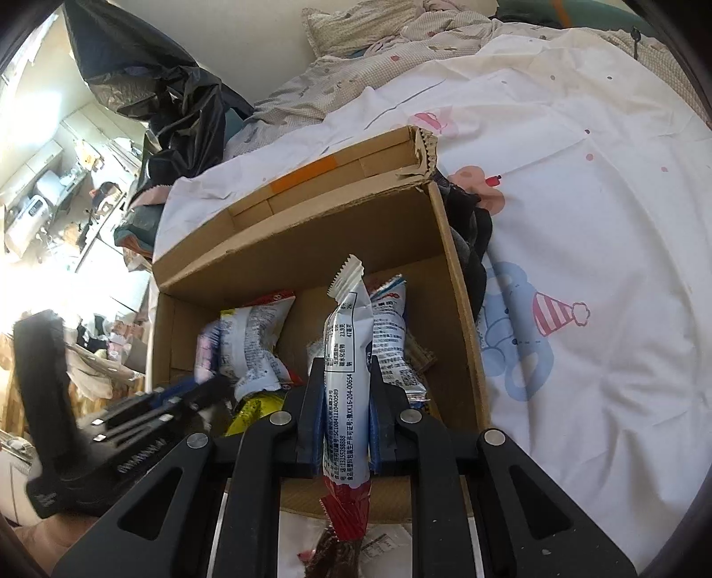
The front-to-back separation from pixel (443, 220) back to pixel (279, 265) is 8.9 cm.
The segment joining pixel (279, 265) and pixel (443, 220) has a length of 14.0 cm.
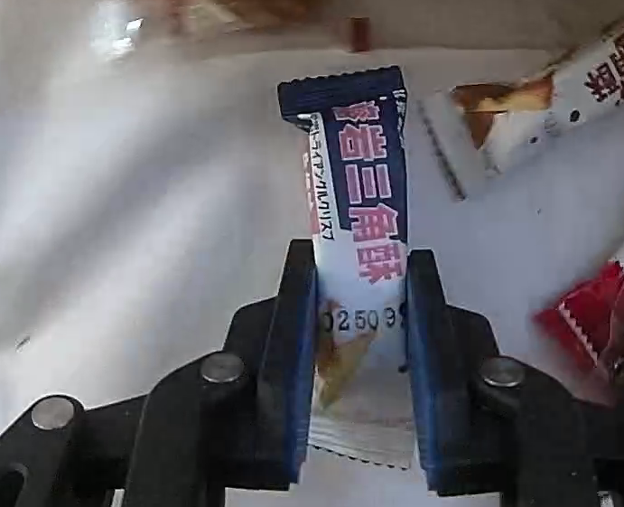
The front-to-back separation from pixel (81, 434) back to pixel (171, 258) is 6.3 cm.
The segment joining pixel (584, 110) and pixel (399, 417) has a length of 8.7 cm.
